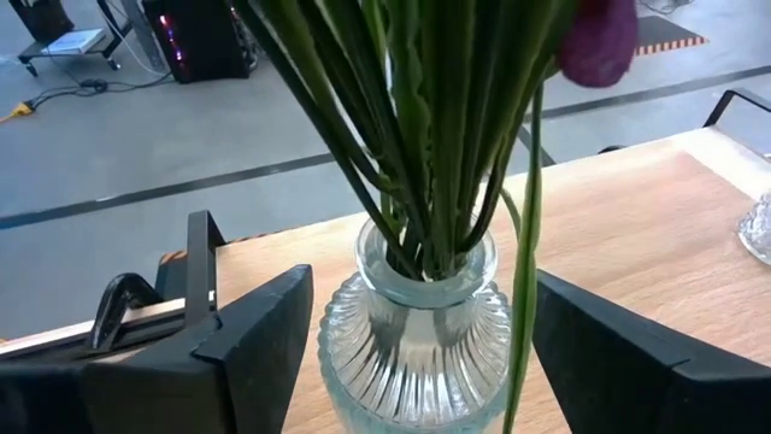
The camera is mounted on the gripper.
If the vase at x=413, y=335 were pushed straight away from the purple flower at x=595, y=53, which way would it move from the camera's view, left or right?
a. left
b. right
a.
If the photo is rotated 90 degrees clockwise, which ends up farther left: the purple flower at x=595, y=53 or the vase?
a. the purple flower
b. the vase
b.
Putting the purple flower at x=595, y=53 into the spot the vase currently occupies means moving it which way in the image, right or left?
a. left
b. right
a.
If a flash went off at the camera, which object would its light reach last, the vase or the purple flower at x=595, y=53?
a. the vase
b. the purple flower
a.
